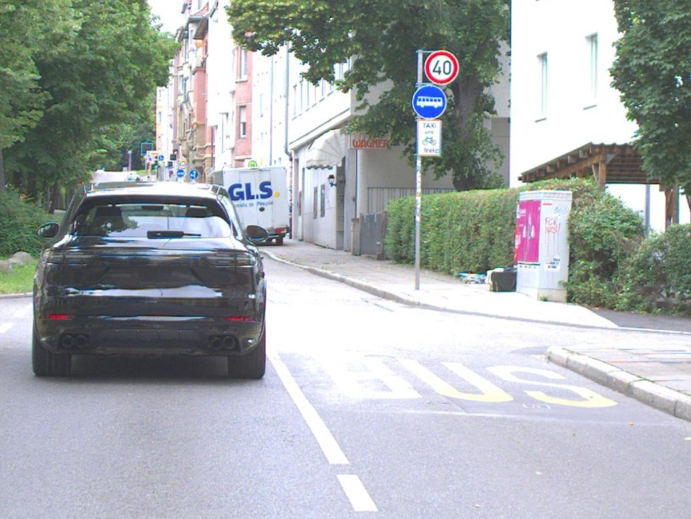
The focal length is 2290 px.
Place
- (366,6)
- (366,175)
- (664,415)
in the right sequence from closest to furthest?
(664,415)
(366,6)
(366,175)

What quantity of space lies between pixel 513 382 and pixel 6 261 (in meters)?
23.3

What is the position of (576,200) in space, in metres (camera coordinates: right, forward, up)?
(3.78, 37.69, 0.95)

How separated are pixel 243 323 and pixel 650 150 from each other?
906 inches

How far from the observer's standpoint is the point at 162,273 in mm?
18191

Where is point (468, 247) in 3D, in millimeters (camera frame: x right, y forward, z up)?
(2592, 48452, 259)

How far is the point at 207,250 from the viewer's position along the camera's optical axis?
60.1ft

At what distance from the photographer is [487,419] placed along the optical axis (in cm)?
1700

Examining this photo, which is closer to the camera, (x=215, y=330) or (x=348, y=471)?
(x=348, y=471)

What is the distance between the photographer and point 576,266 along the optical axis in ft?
124

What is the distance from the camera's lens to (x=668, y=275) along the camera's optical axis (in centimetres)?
3650

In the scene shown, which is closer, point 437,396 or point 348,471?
point 348,471

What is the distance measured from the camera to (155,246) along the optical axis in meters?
18.1

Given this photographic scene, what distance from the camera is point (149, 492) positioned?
1204cm

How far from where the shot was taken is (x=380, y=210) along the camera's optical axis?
68792 millimetres

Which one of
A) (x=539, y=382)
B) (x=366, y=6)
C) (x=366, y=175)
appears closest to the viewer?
(x=539, y=382)

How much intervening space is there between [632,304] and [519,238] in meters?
6.43

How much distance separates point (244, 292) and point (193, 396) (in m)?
1.02

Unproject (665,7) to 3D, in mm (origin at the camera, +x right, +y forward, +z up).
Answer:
(5134, 37060, 4030)

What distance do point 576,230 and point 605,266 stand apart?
959 mm

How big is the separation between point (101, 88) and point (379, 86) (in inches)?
370

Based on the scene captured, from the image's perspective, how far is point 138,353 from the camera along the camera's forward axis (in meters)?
18.3

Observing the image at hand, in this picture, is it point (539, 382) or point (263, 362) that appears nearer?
point (263, 362)
